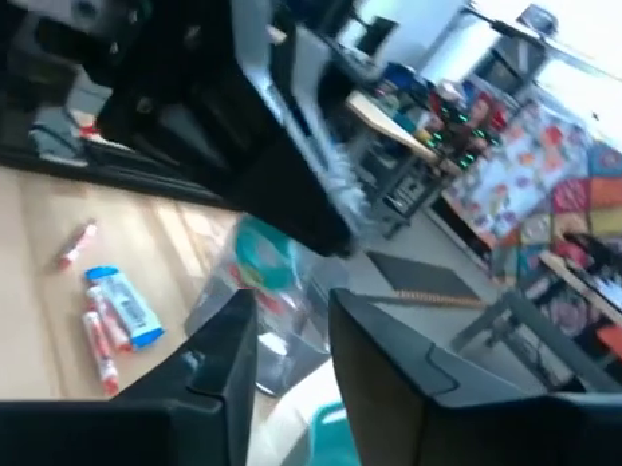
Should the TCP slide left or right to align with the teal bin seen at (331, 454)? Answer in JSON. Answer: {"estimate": "right"}
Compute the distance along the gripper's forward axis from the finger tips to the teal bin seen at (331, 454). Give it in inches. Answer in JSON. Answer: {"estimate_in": 8.0}
